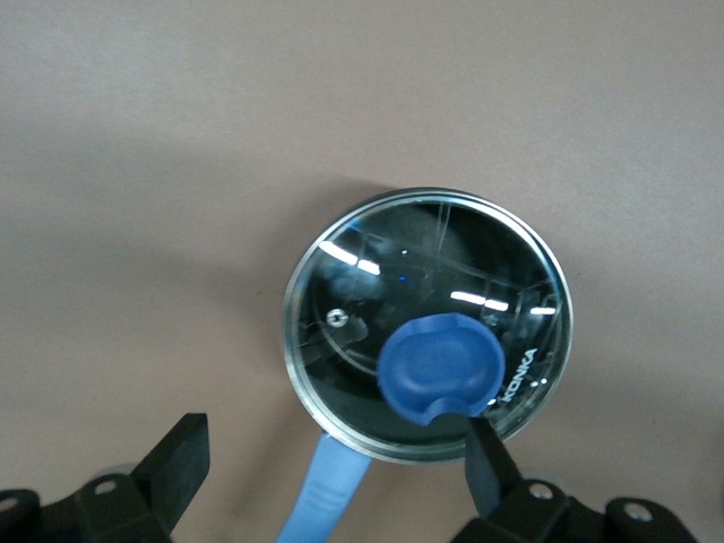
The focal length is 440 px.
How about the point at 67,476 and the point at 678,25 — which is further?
the point at 67,476

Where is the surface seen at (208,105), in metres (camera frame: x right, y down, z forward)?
(-0.113, -0.123, 0.313)

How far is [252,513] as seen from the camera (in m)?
0.391

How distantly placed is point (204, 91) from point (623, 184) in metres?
0.315

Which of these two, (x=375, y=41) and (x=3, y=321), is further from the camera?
(x=3, y=321)

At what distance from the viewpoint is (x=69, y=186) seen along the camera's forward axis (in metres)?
0.326

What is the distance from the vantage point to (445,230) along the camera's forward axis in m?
0.299

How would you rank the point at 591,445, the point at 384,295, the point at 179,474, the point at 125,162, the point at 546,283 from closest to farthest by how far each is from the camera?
the point at 179,474
the point at 546,283
the point at 384,295
the point at 125,162
the point at 591,445

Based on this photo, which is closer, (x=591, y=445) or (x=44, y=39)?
(x=44, y=39)

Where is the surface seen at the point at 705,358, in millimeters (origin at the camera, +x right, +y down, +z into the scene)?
(279, 67, 357)

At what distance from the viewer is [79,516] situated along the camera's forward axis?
0.097 metres

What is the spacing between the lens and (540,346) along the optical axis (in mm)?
271

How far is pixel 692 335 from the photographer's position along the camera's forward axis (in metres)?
0.353

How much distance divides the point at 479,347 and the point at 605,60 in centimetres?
23.6

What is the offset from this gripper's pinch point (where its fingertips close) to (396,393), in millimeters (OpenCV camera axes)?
(26, -4, 55)

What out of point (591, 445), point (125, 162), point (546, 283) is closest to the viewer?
point (546, 283)

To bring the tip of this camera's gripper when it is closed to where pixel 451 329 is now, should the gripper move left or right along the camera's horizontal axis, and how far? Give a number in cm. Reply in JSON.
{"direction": "right", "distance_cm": 5.2}

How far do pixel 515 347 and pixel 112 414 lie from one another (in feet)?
1.086

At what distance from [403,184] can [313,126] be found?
0.077 meters

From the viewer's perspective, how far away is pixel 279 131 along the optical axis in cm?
31.7

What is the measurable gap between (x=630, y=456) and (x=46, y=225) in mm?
516

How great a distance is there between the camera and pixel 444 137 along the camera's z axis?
12.50 inches

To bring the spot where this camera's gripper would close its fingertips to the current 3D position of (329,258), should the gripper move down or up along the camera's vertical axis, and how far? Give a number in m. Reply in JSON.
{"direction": "up", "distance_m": 0.073}

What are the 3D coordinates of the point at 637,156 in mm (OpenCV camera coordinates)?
(200, -88, 319)

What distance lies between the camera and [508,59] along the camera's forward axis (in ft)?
1.002

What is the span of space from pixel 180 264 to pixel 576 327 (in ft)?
1.043

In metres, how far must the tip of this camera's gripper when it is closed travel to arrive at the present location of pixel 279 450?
0.239
